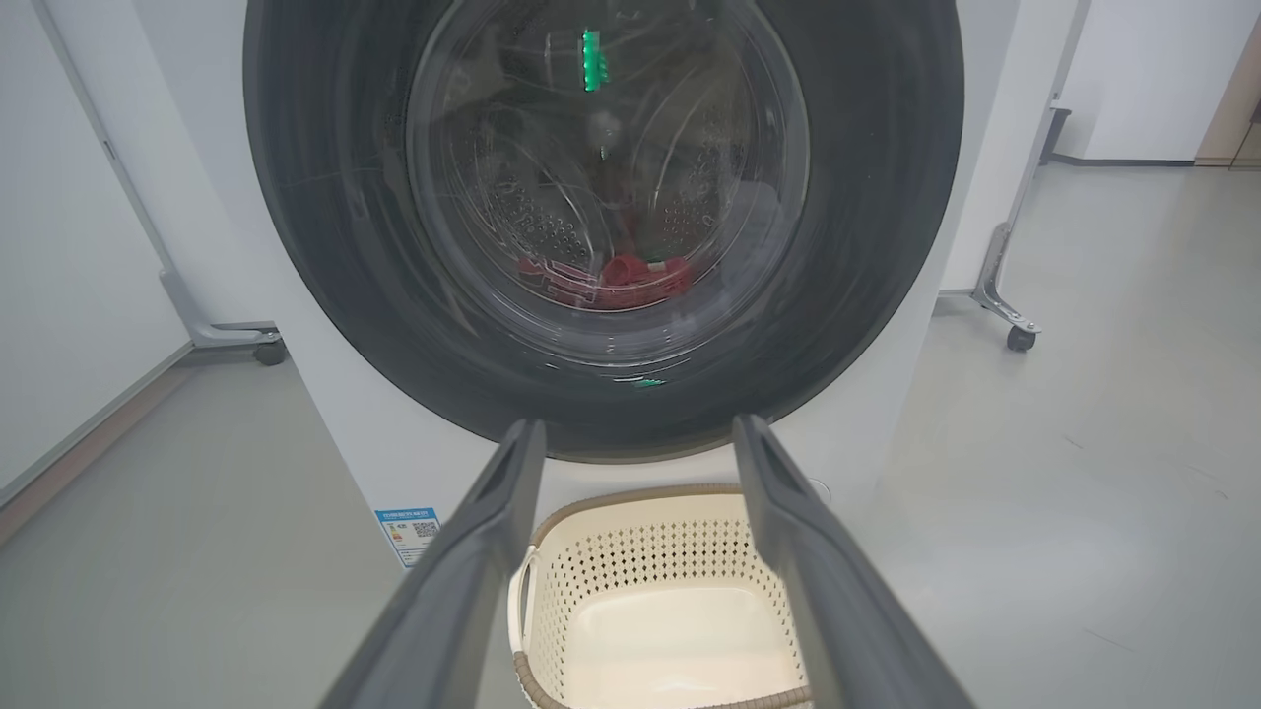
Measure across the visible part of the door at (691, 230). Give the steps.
Physical size ≈ 45.0 cm
Edges: (277, 230), (937, 230)
Size in pixels = 937 - 277 = 660 px
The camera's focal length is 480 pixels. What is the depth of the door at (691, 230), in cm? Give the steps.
Depth = focal length * physical size / size in pixels = 480 * 45.0 / 660 = 32.7 cm
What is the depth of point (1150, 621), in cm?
50.5
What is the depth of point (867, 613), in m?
0.059
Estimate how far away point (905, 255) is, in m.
0.347
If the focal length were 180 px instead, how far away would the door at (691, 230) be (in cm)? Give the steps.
Depth = focal length * physical size / size in pixels = 180 * 45.0 / 660 = 12.3 cm
